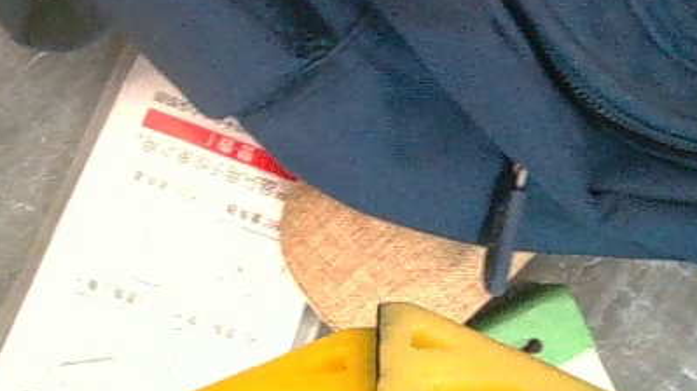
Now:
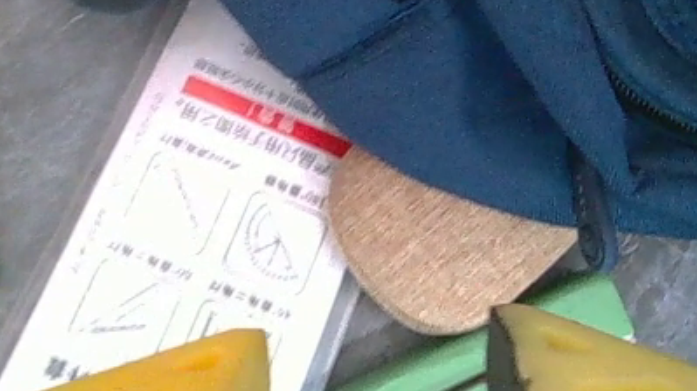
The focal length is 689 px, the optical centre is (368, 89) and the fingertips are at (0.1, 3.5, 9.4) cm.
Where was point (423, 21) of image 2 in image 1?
[335, 71]
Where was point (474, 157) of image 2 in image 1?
[410, 189]
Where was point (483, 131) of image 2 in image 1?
[417, 165]
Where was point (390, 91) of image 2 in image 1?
[324, 127]
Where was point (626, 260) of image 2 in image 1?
[590, 271]
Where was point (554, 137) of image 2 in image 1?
[492, 168]
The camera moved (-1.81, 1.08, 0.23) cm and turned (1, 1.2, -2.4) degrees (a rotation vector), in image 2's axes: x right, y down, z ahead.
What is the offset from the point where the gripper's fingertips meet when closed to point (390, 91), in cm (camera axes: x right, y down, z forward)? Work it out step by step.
Match in image 1: (324, 127)
Lens distortion: small
With the camera's turn undone = (324, 127) rotated by (-1, -1.2, 2.4) degrees = (308, 137)
Shift in x = 308 − 390 = -82 px
Pixels from centre = 308 − 368 = -60 px
Depth = (focal length × move right − pixels from centre × move ahead) ÷ shift = (689 × (-1.81) − (-60) × 0.23) ÷ (-82) = (-1247.09 − (-13.8)) ÷ (-82) = -1233.29 ÷ (-82) = 15.0 cm
Right of the camera = (x − centre x) × depth ÷ focal length = (390 − 368) × 15.0 ÷ 689 = 0.5 cm
Down from the camera = (y − centre y) × depth ÷ focal length = (91 − 89) × 15.0 ÷ 689 = 0.0 cm
Offset = (right, down, depth) − fingertips = (0.5, 0.0, 15.0) − (0.1, 3.5, 9.4) = (0.4, -3.5, 5.6) cm
Between the fingers? no
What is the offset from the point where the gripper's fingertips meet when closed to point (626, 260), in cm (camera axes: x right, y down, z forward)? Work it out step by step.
Match in image 1: (590, 271)
Lens distortion: small
With the camera's turn undone = (590, 271) rotated by (-1, -1.2, 2.4) degrees = (567, 292)
Shift in x = 567 − 626 = -59 px
Pixels from centre = 567 − 368 = 199 px
Depth = (focal length × move right − pixels from centre × move ahead) ÷ shift = (689 × (-1.81) − 199 × 0.23) ÷ (-59) = (-1247.09 − 45.77) ÷ (-59) = -1292.86 ÷ (-59) = 21.9 cm
Right of the camera = (x − centre x) × depth ÷ focal length = (626 − 368) × 21.9 ÷ 689 = 8.2 cm
Down from the camera = (y − centre y) × depth ÷ focal length = (260 − 89) × 21.9 ÷ 689 = 5.4 cm
Offset = (right, down, depth) − fingertips = (8.2, 5.4, 21.9) − (0.1, 3.5, 9.4) = (8.1, 1.9, 12.5) cm
Between the fingers? no
